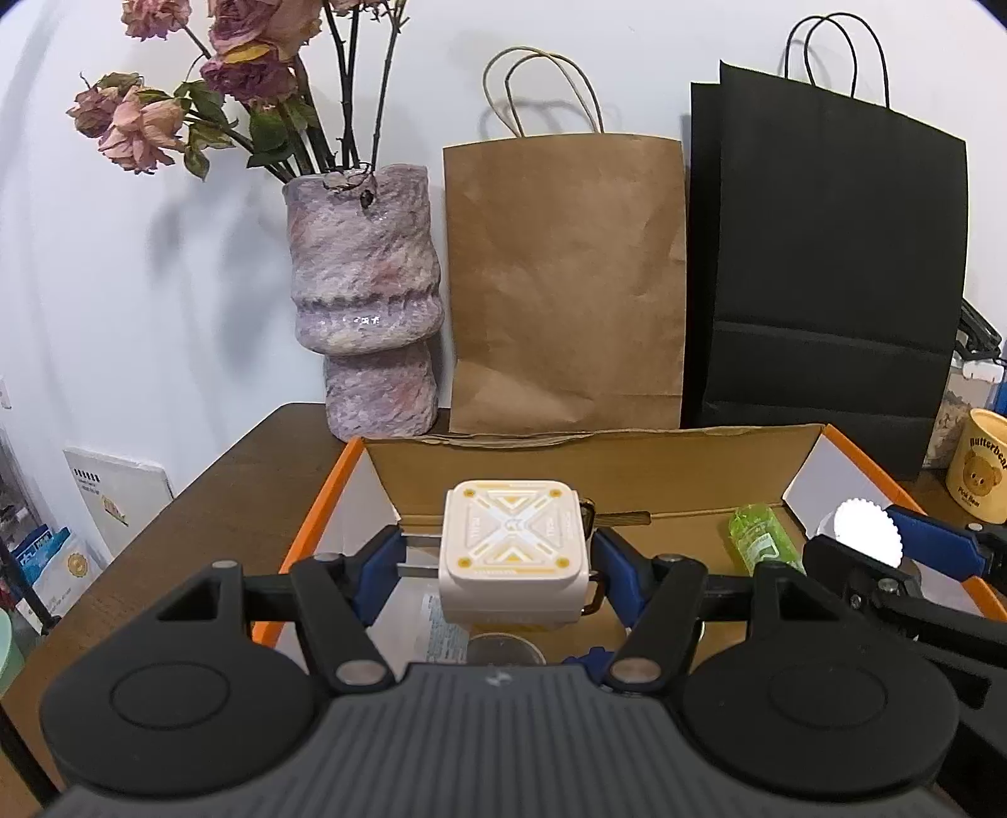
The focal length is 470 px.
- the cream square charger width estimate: 4.1 cm
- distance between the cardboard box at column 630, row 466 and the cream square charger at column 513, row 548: 18.9 cm
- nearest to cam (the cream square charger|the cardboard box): the cream square charger
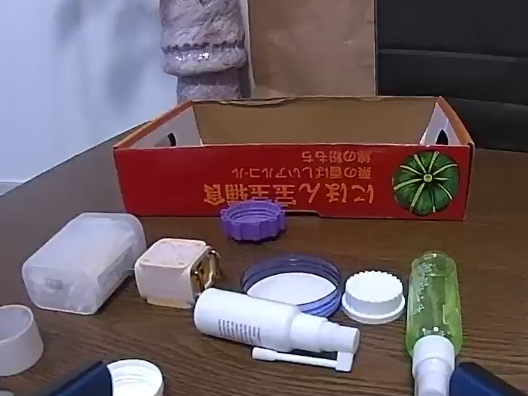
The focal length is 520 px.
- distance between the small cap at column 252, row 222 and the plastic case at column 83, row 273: 14.6 cm
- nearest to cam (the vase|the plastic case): the plastic case
